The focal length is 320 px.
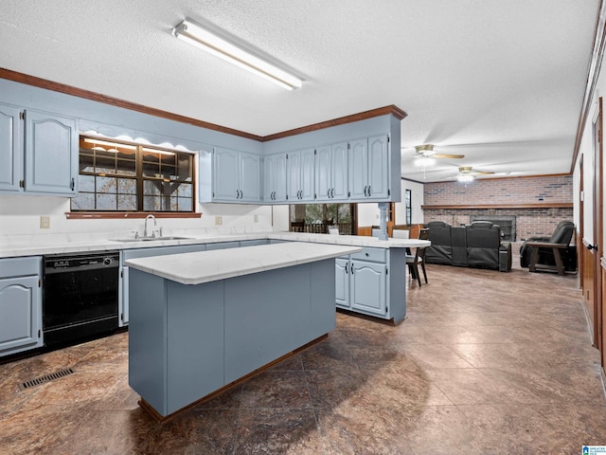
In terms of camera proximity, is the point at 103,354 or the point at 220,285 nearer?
the point at 220,285

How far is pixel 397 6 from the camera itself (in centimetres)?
195

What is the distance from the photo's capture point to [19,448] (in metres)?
1.64

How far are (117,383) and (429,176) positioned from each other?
976 centimetres

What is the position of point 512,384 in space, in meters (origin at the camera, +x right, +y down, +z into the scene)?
(1.48, 1.11, 2.29)

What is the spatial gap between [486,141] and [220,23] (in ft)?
16.0

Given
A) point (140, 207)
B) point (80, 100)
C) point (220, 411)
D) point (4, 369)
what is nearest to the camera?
point (220, 411)

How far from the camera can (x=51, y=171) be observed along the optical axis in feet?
10.1

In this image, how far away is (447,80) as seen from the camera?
300 cm

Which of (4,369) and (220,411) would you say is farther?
(4,369)

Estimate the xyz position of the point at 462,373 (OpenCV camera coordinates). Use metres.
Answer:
(1.21, 1.11, 2.46)

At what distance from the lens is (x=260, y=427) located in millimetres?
1819

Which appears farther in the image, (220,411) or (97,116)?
(97,116)

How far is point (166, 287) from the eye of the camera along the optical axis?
1740 millimetres

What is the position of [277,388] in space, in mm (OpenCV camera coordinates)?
(-173, 1106, 2229)

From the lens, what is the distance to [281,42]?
237cm

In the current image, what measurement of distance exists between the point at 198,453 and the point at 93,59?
9.62ft

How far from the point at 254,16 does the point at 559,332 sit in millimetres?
3990

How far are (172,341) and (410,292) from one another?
4.00m

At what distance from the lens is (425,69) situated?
2787 millimetres

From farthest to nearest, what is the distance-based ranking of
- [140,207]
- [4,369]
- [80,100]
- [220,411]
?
[140,207]
[80,100]
[4,369]
[220,411]

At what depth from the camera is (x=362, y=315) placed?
374 centimetres

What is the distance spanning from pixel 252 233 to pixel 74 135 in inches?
96.1
